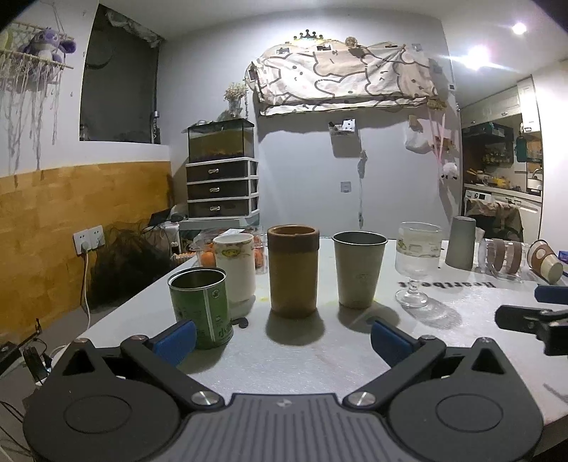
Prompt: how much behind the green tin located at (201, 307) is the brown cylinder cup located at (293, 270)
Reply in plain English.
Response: With the green tin located at (201, 307) set to zero depth, the brown cylinder cup located at (293, 270) sits at 6.4 cm.

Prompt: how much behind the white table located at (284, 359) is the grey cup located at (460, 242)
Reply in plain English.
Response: With the white table located at (284, 359) set to zero depth, the grey cup located at (460, 242) sits at 22.1 cm.

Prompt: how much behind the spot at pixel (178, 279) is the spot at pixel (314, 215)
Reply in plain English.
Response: With the spot at pixel (178, 279) set to zero depth, the spot at pixel (314, 215) sits at 106.5 cm.

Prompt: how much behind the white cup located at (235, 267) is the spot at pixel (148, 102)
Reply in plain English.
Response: With the white cup located at (235, 267) set to zero depth, the spot at pixel (148, 102) sits at 86.4 cm.

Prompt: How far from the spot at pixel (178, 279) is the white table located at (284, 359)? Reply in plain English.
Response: distance from the white table located at (284, 359) to the spot at pixel (178, 279) is roughly 16.7 cm

